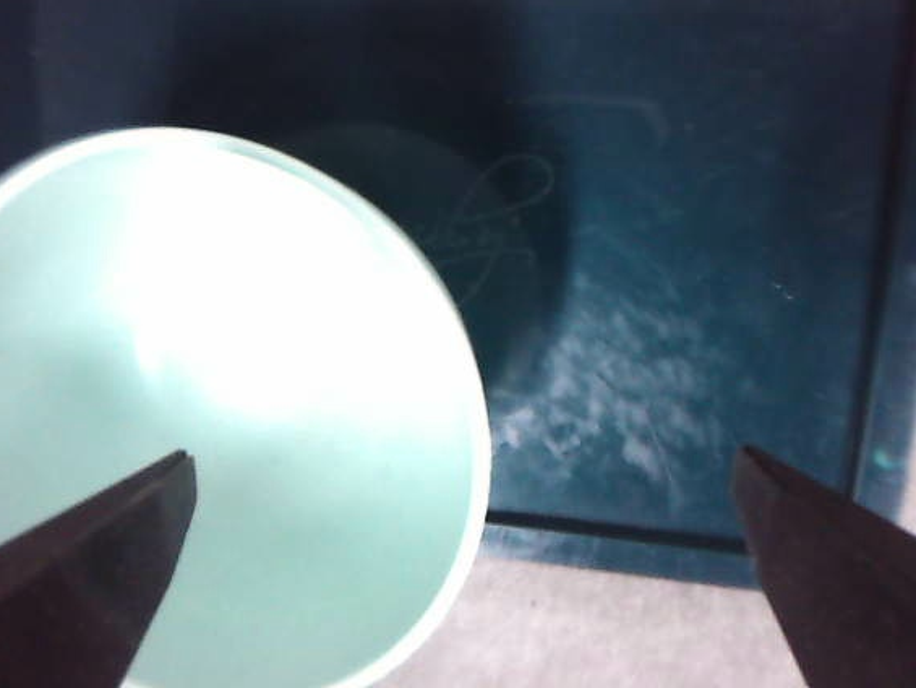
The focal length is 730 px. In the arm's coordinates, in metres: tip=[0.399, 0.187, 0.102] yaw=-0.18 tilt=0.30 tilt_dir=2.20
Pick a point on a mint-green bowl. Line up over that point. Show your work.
Mint-green bowl: pixel (153, 291)
Spot straight below the gripper: (481, 449)
Offset right in the picture ~ -0.088 m
Offset up in the picture ~ 0.020 m
Picture right, in the arm's axes = (cos(yaw), sin(yaw)) = (cos(-0.18), sin(-0.18)) = (0.984, -0.179)
Picture up, in the arm's axes = (-sin(yaw), cos(yaw)) = (0.179, 0.984)
Move = offset right * picture right + offset up * picture up = -0.088 * (0.984, -0.179) + 0.020 * (0.179, 0.984) = (-0.083, 0.035) m
New position = tip + move = (0.399, 0.187) + (-0.083, 0.035) = (0.316, 0.222) m
Length of the move = sqrt((-0.083)**2 + 0.035**2) = 0.090 m
Lined up already (within 0.02 m)? 0.090 >= 0.02, so no
